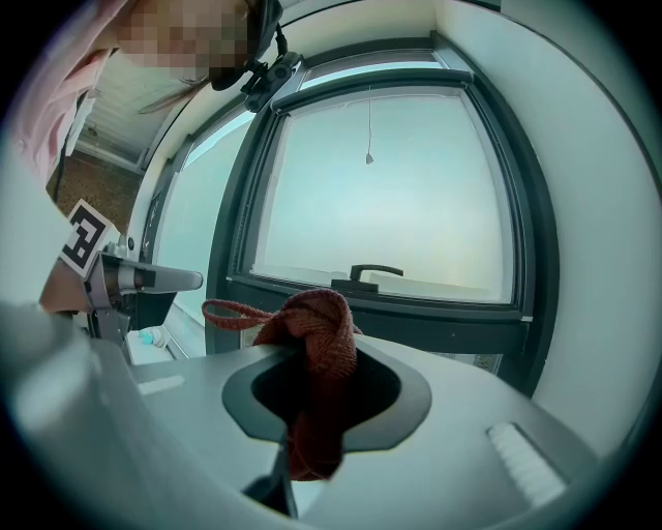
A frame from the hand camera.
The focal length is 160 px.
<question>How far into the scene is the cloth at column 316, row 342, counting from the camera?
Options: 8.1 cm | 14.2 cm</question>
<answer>8.1 cm</answer>
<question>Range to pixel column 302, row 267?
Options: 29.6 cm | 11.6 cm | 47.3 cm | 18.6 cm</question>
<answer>47.3 cm</answer>
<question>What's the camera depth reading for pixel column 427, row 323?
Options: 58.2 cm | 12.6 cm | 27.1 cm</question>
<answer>27.1 cm</answer>
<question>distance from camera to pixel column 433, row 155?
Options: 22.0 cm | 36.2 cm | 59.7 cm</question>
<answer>36.2 cm</answer>
